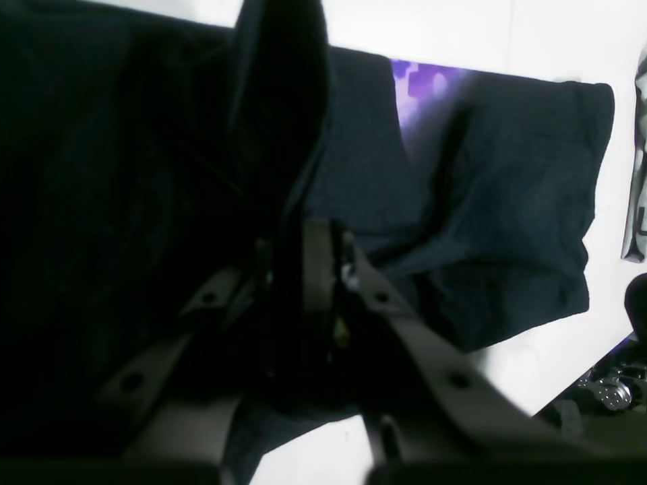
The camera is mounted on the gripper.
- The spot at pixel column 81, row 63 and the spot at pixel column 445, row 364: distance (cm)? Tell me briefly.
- Looks like 12.2cm.
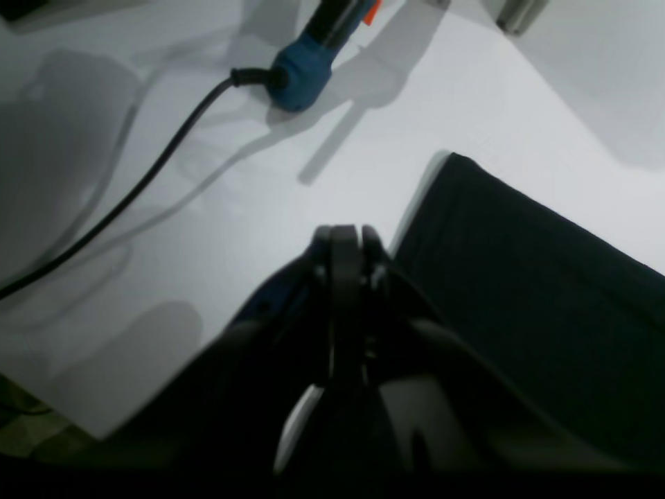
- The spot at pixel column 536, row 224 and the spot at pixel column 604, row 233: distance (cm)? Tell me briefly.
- Looks like 5.9cm.
